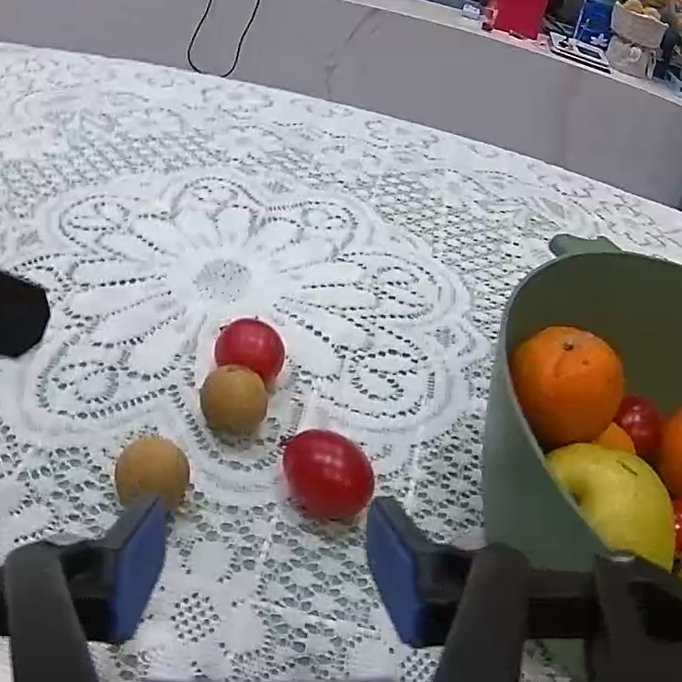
Question: Which edge of the photo, right or left, is the small round brown fruit at column 153, row 465 farther from?
Answer: Right

Question: To slide the small round brown fruit at column 153, row 465 away from the red tomato at column 326, row 473, which way should I push it, right or left, from the camera's view?
Answer: Left

